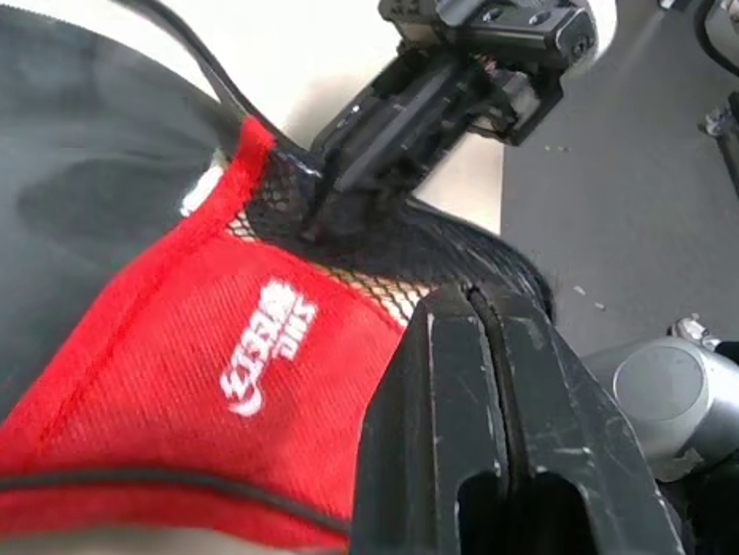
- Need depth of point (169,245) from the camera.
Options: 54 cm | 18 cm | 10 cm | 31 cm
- 18 cm
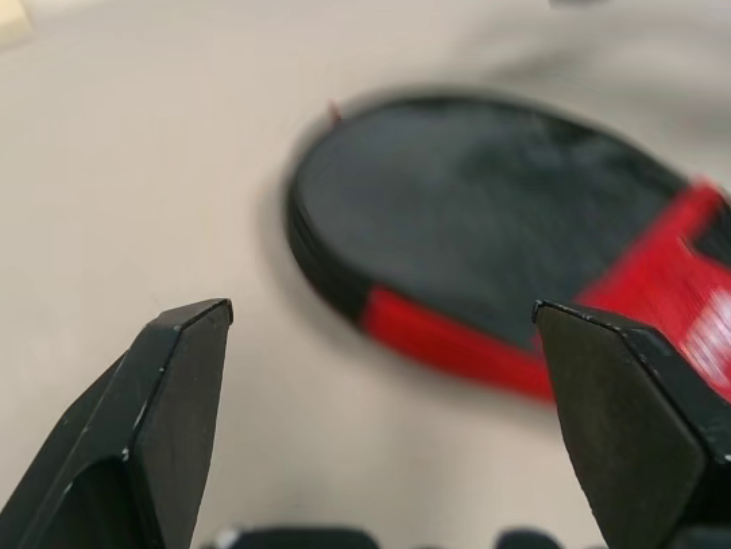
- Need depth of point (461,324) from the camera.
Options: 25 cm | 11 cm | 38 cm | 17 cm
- 17 cm
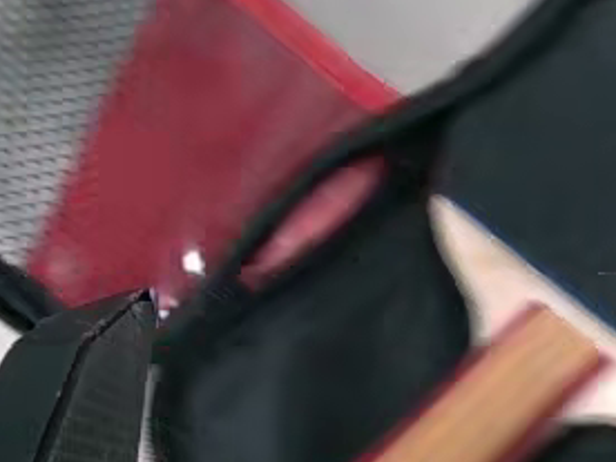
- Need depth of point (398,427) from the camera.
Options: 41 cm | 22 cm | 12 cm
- 22 cm
